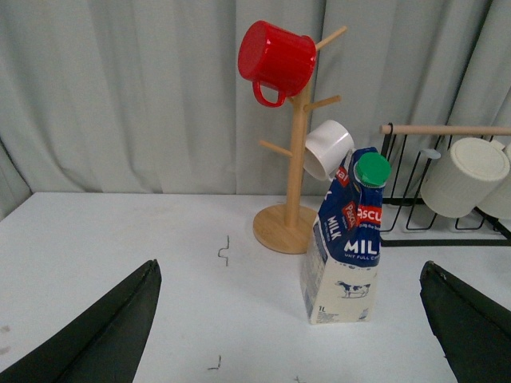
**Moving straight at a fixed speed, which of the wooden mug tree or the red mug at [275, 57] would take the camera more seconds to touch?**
the wooden mug tree

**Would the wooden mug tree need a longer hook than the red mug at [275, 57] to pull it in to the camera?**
yes

